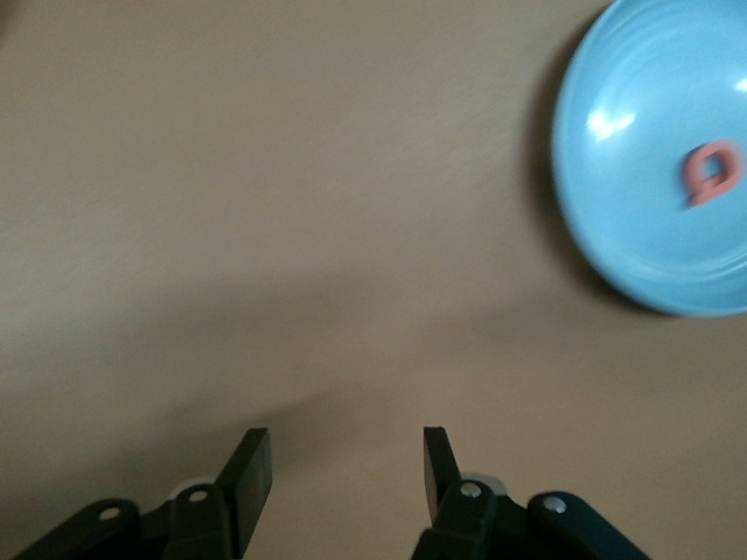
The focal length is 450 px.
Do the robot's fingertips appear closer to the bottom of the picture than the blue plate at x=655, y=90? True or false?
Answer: true
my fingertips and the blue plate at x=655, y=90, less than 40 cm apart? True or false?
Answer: true
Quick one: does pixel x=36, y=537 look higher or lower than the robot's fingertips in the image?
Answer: lower
